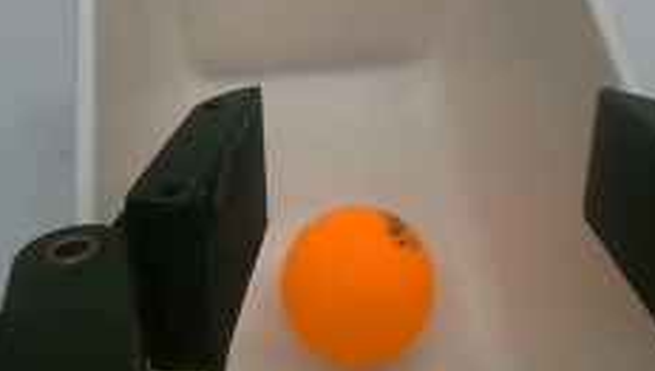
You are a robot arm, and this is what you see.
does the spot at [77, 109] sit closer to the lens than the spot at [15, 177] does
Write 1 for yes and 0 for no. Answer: 1
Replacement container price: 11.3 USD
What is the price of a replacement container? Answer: A replacement container costs 11.3 USD.
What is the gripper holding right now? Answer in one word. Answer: Nothing
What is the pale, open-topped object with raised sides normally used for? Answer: Holding or storing items
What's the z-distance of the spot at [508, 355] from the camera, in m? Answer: 0.178 meters
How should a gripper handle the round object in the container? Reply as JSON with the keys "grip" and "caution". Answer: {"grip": "close gently on opposite sides of it", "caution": "it can roll away or be dented if squeezed too hard"}
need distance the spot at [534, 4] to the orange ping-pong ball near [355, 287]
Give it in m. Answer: 0.081 meters
